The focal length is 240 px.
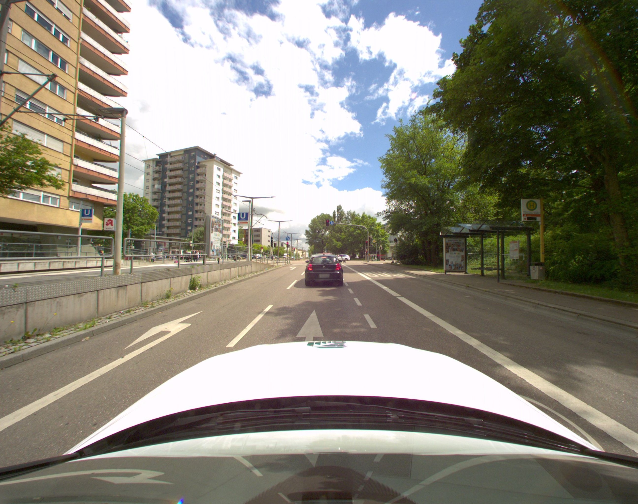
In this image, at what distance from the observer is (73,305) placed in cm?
462

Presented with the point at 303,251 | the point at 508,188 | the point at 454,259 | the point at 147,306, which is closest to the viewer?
the point at 147,306

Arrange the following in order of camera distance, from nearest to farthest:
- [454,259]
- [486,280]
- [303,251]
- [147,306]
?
1. [147,306]
2. [486,280]
3. [454,259]
4. [303,251]

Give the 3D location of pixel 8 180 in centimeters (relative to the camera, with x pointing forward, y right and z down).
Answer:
(1642, -2168, -479)

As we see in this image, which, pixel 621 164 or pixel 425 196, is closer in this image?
pixel 621 164

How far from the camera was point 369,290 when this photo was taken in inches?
365

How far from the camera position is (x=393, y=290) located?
360 inches

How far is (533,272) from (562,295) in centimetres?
325

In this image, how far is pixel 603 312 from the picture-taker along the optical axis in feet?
16.7

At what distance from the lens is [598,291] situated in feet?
22.8

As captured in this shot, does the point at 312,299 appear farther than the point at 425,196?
No

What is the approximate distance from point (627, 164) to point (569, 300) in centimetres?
728

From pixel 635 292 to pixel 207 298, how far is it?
13.7 metres

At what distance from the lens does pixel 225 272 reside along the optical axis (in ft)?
38.7

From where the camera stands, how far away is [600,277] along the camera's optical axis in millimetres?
9798

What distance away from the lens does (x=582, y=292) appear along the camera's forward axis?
23.0ft

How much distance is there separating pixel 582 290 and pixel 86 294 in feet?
43.5

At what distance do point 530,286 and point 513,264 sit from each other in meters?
9.22

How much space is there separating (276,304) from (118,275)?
390cm

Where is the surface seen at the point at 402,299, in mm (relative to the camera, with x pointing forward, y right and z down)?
(7508, 2494, 1517)

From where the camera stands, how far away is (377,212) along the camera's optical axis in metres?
22.2

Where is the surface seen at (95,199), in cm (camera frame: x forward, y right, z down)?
(2712, -2588, -567)

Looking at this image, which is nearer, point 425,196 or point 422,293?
point 422,293
